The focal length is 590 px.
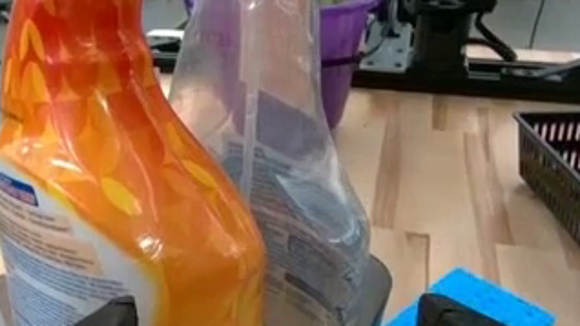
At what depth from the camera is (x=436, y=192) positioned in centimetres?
48.7

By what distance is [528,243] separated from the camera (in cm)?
42.8

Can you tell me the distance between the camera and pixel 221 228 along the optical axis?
18.5cm

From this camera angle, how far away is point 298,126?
0.738 ft

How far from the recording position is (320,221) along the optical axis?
0.747 feet

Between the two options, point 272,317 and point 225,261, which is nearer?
point 225,261

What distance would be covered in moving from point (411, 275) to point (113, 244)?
0.847ft

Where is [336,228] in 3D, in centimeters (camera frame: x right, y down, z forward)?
(1.7, 2.6, 23.1)

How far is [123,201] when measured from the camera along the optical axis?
17.7 cm

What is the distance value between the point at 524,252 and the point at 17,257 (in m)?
0.336

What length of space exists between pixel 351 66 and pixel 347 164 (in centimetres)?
8.3

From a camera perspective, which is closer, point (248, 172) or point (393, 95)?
point (248, 172)

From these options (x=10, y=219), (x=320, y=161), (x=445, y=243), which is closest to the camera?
(x=10, y=219)

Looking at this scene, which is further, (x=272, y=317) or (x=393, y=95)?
(x=393, y=95)

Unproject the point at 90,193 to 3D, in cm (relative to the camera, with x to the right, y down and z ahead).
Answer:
(-6.2, 1.0, 17.8)

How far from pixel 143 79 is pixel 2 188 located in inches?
2.56

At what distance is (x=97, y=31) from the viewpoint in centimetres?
18.3

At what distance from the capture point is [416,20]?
658mm

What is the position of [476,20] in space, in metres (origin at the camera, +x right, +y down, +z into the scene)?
(0.197, -0.150, 0.672)

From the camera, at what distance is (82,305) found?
0.618 ft

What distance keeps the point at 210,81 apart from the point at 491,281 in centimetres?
25.5

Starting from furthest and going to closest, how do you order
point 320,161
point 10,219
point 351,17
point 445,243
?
point 351,17, point 445,243, point 320,161, point 10,219

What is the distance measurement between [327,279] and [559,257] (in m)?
0.245
